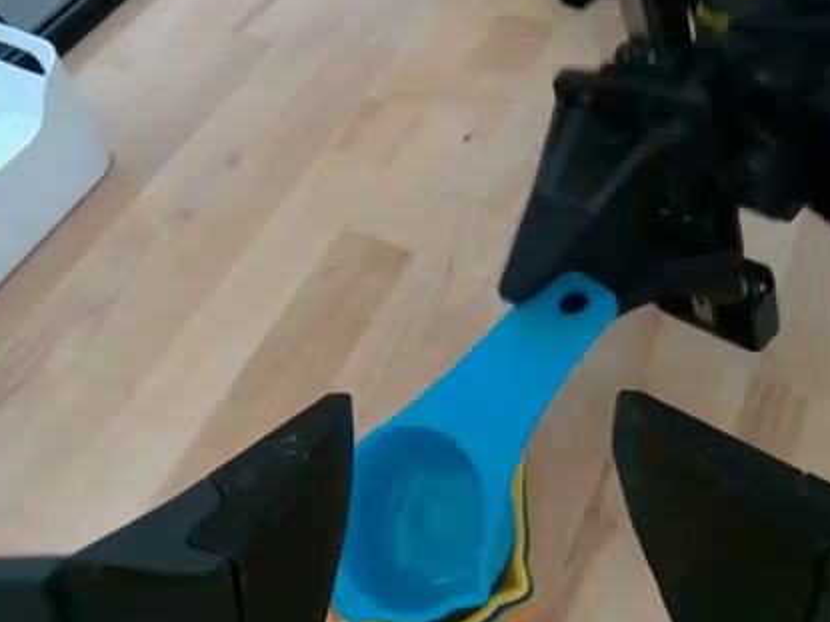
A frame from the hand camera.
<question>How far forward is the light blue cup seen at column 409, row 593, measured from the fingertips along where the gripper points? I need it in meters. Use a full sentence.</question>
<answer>The approach-axis offset between the TCP and the light blue cup seen at column 409, row 593 is 0.070 meters.</answer>
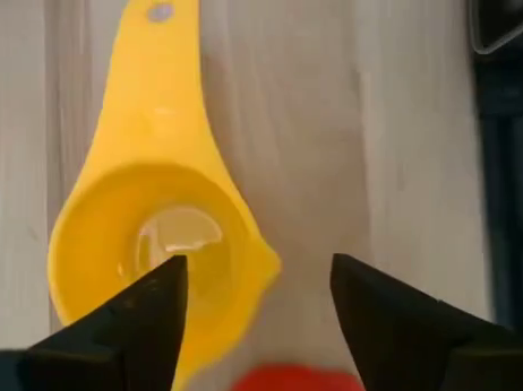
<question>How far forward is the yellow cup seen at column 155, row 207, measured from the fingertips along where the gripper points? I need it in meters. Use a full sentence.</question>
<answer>The approach-axis offset between the TCP and the yellow cup seen at column 155, row 207 is 0.045 meters.</answer>
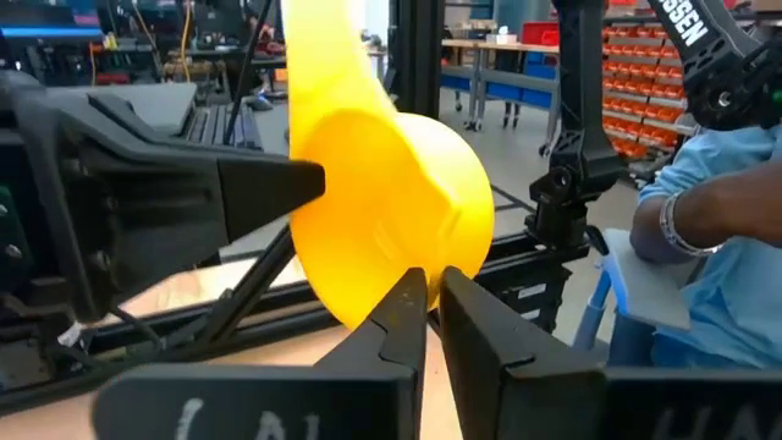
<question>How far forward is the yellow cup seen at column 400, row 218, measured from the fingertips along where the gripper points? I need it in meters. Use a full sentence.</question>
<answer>The approach-axis offset between the TCP and the yellow cup seen at column 400, row 218 is 0.021 meters.</answer>
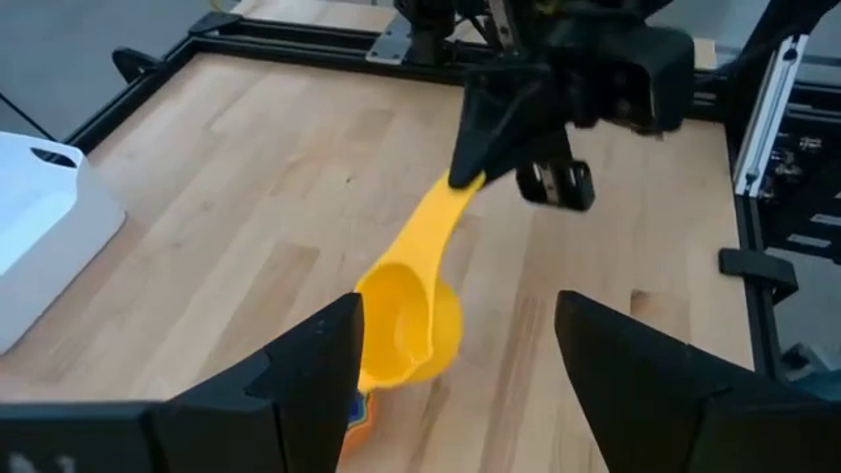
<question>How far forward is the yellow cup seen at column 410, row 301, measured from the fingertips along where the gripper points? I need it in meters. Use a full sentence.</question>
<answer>The approach-axis offset between the TCP and the yellow cup seen at column 410, row 301 is 0.124 meters.</answer>
